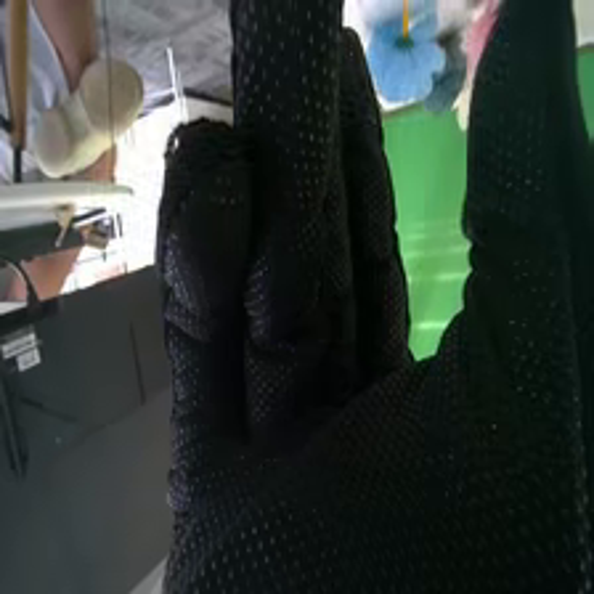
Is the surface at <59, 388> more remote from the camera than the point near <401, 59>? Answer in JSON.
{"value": true}
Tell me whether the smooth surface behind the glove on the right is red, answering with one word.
No
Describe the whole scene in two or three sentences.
A black gloved hand, its fabric covered in small pale dots, fills much of the view. Behind it on the right is a bright green surface with blue and pink flower-like items at the top. On the left are a dark grey panel with small white labels, some cables, and what looks like part of a person near a bright area.
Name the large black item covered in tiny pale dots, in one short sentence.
It is a black glove.
